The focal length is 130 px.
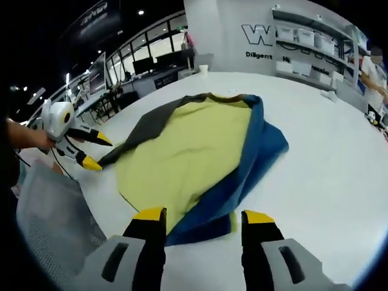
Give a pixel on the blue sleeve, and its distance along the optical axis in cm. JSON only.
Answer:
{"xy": [248, 163], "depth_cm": 17.0}

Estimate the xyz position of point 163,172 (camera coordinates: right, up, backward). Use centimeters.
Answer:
(-6.4, -3.6, -20.9)

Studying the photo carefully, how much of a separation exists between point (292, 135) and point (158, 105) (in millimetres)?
474

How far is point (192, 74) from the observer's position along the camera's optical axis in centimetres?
217.8

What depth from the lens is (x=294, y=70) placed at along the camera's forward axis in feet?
4.428

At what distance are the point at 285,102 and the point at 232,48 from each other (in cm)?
242.6

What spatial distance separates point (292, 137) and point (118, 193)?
37.3cm

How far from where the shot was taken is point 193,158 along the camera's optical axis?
225mm

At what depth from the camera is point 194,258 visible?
0.109 m

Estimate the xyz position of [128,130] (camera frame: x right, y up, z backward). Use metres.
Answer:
(-0.232, 0.067, -0.357)

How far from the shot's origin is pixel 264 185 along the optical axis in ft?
0.553

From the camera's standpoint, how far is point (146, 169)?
21.9cm

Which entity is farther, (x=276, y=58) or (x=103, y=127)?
(x=276, y=58)

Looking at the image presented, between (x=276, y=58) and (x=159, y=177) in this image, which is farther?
(x=276, y=58)

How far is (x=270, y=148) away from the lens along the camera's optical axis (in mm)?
204

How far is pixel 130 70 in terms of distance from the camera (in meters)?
3.915

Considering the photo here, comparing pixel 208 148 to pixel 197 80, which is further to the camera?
pixel 197 80

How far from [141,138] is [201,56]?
2.407m
